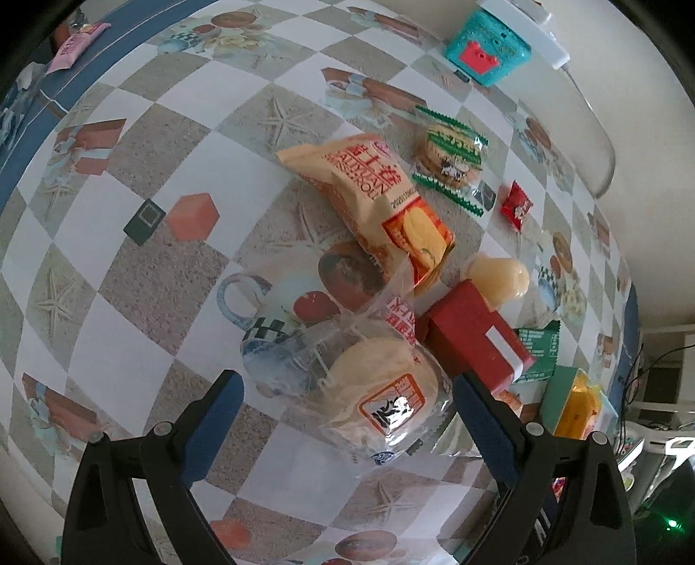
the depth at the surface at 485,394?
0.085 m
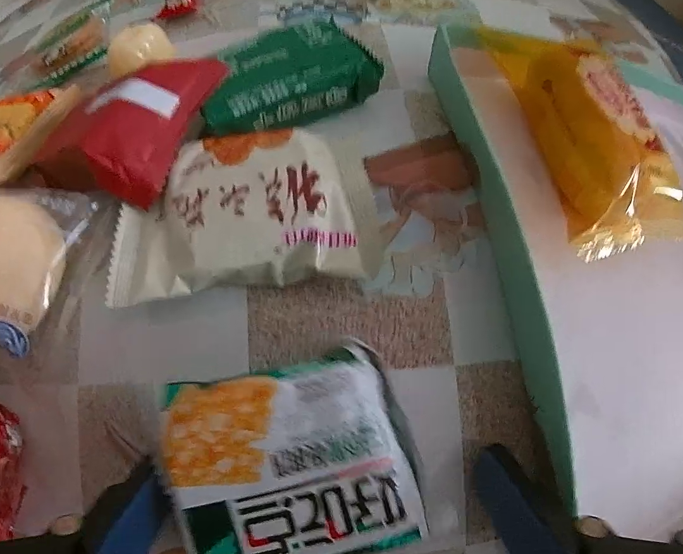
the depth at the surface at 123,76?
0.114 m
